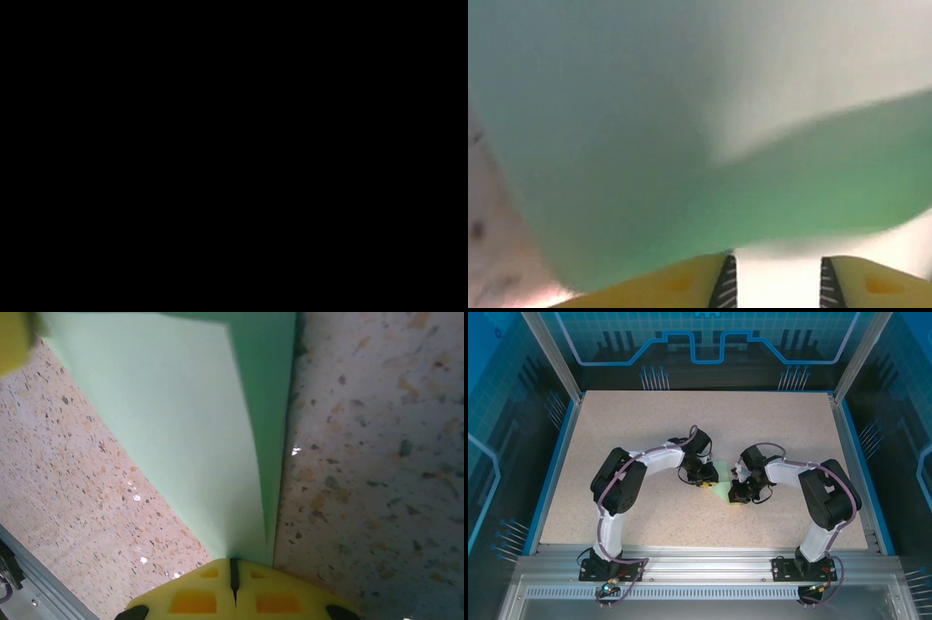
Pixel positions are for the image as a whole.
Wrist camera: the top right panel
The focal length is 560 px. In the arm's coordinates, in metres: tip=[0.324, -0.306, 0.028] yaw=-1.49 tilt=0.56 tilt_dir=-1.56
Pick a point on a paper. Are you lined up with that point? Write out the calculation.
Paper: pixel (921, 240)
Going straight down, the gripper lands at: (732, 219)
Error right in the picture ≈ 0.054 m
Error up in the picture ≈ -0.032 m
Picture right, in the arm's axes = (cos(yaw), sin(yaw)) = (cos(-1.49), sin(-1.49)) = (0.081, -0.997)
Picture up, in the arm's axes = (-sin(yaw), cos(yaw)) = (0.997, 0.081)
Move = error right * picture right + error up * picture up = 0.054 * (0.081, -0.997) + (-0.032) * (0.997, 0.081) = (-0.028, -0.056) m
New position = tip + move = (0.324, -0.306) + (-0.028, -0.056) = (0.296, -0.362) m
Distance to move = sqrt((-0.028)^2 + (-0.056)^2) = 0.063 m
Lined up (within 0.02 m)? 0.063 >= 0.02, so no
